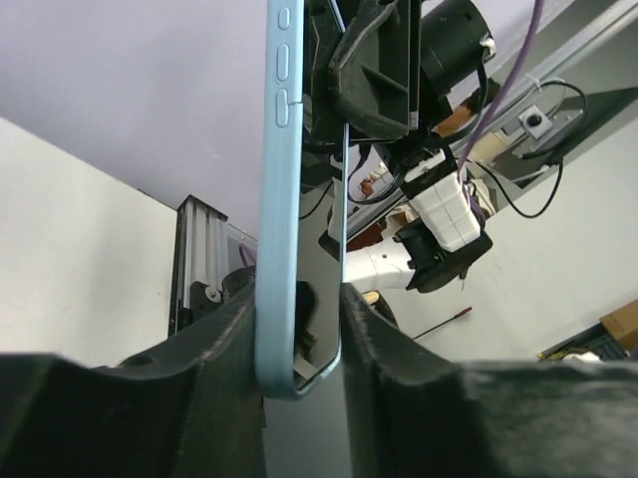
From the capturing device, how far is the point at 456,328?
2498 millimetres

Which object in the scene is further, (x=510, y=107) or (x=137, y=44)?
(x=510, y=107)

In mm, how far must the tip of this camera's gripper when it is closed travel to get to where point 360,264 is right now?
370

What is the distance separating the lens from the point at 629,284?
6.638 ft

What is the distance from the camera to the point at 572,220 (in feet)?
7.537

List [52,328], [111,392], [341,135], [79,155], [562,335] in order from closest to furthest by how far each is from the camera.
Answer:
[111,392]
[341,135]
[52,328]
[79,155]
[562,335]

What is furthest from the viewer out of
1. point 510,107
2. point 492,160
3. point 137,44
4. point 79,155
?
point 492,160

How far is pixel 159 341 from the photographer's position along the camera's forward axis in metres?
0.505

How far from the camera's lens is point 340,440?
658 millimetres

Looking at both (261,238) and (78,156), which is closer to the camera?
(261,238)

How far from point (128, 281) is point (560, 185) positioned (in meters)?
2.621

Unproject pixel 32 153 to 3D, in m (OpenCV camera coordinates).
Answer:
(-0.391, -0.123, 0.531)

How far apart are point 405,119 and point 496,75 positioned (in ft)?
2.320

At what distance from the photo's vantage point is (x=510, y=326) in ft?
7.551

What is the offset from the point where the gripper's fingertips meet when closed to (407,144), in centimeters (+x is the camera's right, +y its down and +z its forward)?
(8.4, -10.4, 19.4)

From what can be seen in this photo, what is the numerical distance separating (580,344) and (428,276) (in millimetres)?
2002

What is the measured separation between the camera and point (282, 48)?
11.4 cm

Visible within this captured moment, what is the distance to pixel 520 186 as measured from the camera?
2.062ft

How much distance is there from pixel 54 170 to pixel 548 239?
2.523 meters

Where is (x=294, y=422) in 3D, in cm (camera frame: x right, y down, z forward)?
(-3.4, 27.6, 60.1)

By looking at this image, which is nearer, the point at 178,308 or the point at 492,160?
the point at 178,308

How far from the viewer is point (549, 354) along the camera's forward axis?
211.2cm

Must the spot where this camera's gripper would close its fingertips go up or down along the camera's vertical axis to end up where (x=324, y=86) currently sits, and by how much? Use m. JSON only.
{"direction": "up", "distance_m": 0.079}

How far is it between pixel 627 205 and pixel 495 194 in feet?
2.693

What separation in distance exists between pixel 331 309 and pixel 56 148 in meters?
0.600

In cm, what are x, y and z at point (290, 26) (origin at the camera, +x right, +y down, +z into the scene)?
(-0.8, -6.4, 11.5)

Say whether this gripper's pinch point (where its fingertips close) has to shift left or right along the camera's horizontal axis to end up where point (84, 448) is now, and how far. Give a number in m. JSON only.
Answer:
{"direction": "left", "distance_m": 0.017}
